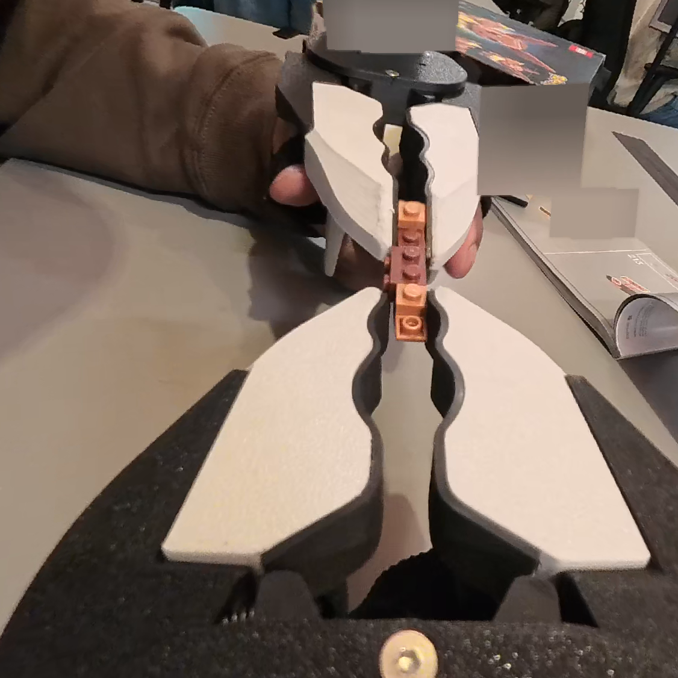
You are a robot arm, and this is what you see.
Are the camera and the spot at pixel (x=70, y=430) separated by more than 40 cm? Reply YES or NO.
NO
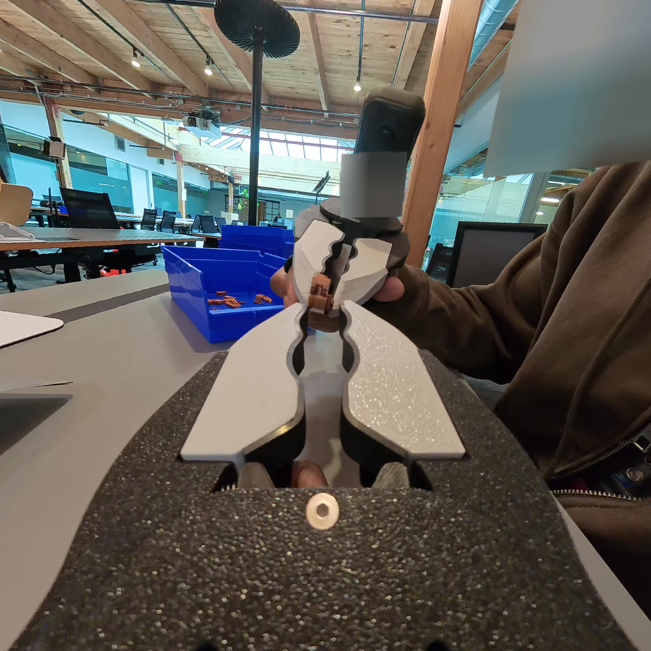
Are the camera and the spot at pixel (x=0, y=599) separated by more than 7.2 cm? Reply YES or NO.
YES
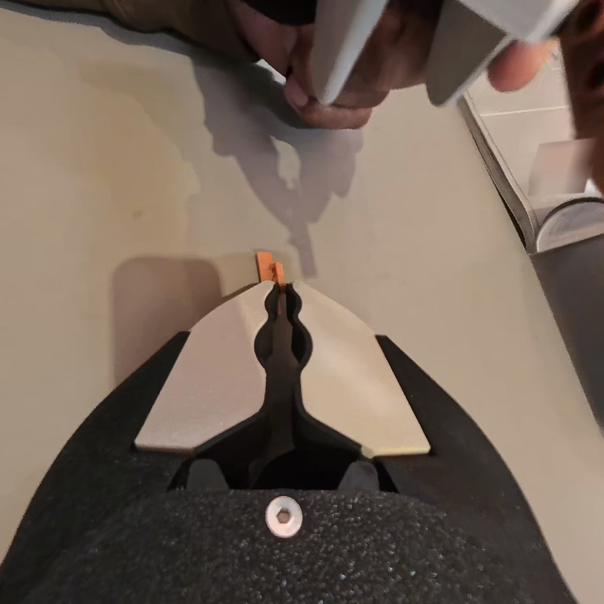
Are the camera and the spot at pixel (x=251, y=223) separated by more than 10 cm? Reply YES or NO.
YES
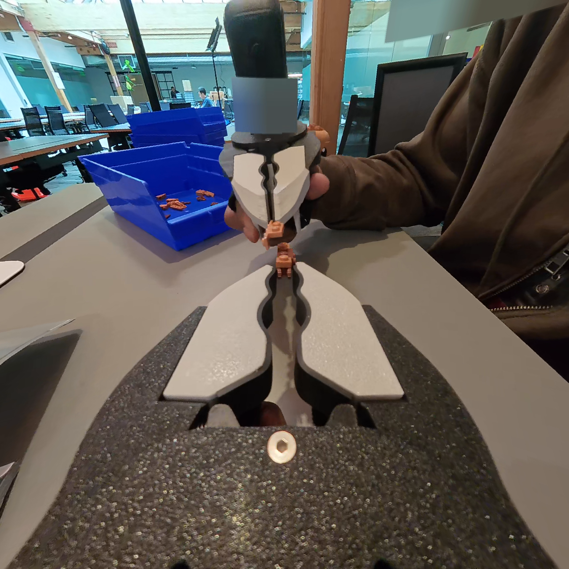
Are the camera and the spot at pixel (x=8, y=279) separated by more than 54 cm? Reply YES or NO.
NO
